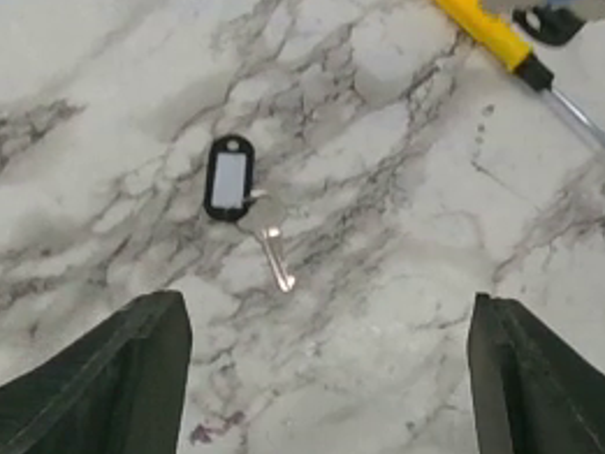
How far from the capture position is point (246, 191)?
1.448ft

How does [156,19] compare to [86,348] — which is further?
[156,19]

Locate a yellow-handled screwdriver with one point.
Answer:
[485, 19]

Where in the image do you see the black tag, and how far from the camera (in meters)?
(228, 177), 0.443 meters

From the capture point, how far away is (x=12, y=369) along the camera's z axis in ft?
1.30

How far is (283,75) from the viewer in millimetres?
475

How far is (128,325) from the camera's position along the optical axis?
132mm

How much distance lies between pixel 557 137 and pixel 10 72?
0.930 feet

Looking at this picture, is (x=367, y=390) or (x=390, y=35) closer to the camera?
(x=367, y=390)

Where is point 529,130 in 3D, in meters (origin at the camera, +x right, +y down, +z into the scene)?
(0.122, -0.052, 0.481)

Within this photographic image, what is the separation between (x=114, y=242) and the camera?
424 mm

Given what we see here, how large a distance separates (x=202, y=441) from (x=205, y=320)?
0.05m

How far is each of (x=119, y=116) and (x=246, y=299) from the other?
0.371 ft

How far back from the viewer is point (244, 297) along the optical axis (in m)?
0.42

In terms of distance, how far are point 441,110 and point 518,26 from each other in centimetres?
7.5

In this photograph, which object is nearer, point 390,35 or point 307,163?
point 307,163

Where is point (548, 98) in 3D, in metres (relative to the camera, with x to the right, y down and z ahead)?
(0.136, -0.071, 0.491)

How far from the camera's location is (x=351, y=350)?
41.7 centimetres

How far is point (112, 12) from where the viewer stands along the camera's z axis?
18.77 inches
